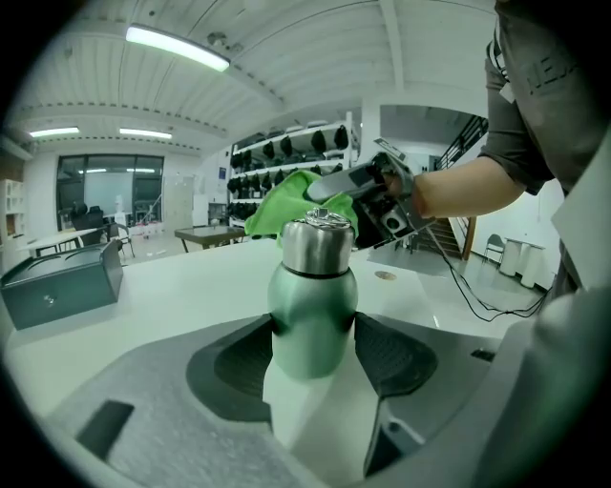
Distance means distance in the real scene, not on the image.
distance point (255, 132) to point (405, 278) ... 3730 mm
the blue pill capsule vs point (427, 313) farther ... blue pill capsule not visible
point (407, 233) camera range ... 174 mm
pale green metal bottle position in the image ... (312, 314)
